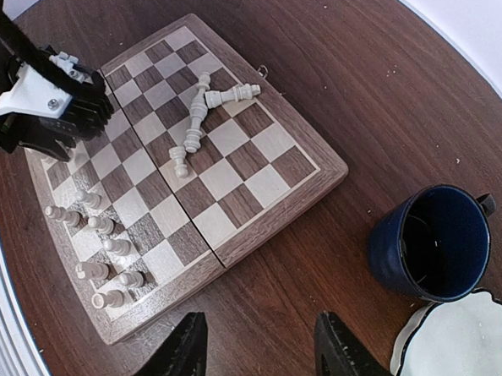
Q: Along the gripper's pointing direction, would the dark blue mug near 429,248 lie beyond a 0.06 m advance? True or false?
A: True
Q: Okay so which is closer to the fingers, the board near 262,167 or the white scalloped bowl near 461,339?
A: board
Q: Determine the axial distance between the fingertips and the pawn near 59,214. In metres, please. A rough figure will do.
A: 0.13
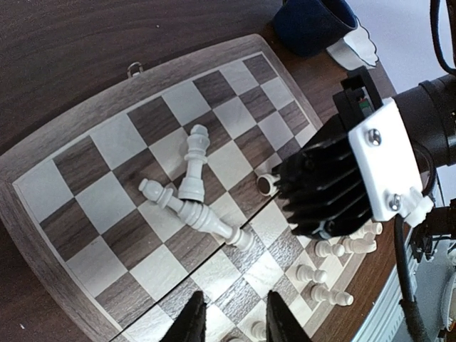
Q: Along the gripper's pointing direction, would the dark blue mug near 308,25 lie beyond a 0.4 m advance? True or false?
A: False
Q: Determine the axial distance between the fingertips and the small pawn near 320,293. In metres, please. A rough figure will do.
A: 0.07
